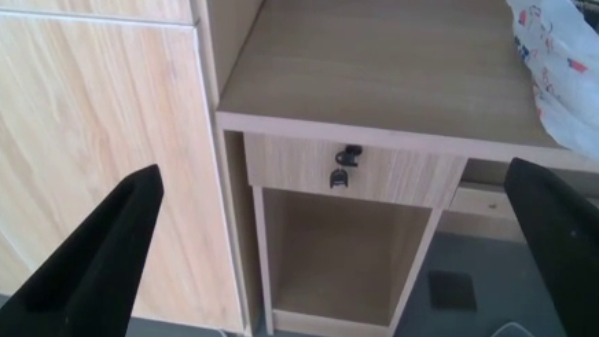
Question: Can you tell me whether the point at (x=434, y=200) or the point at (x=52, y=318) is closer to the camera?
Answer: the point at (x=52, y=318)

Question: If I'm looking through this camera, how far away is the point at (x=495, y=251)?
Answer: 1.206 metres

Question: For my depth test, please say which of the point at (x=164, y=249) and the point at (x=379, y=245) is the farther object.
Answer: the point at (x=379, y=245)

